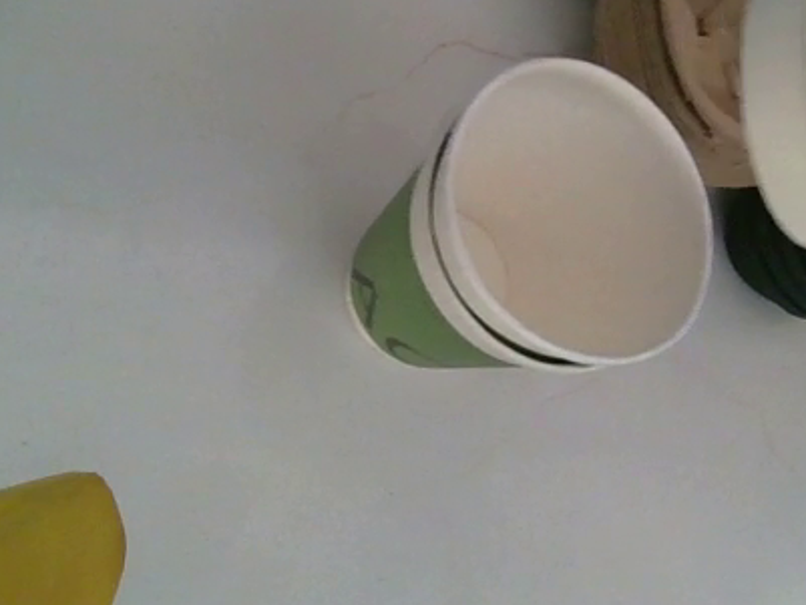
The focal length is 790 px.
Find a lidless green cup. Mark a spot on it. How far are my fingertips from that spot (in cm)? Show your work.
Where the fingertips would meet: at (512, 512), depth ≈ 9.4 cm
Lidless green cup: at (545, 244), depth ≈ 30.0 cm
Forward = object depth - fingertip depth = 30.0 - 9.4 = 20.6 cm
Right of the fingertips ≈ 1.6 cm
Down from the fingertips ≈ -2.5 cm
Straight-line distance = √(forward² + right² + down²) = √(20.6² + 1.6² + (-2.5)²) = 20.8 cm
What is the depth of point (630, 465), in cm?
35.2
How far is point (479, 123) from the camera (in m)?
0.226
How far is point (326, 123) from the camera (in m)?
0.326
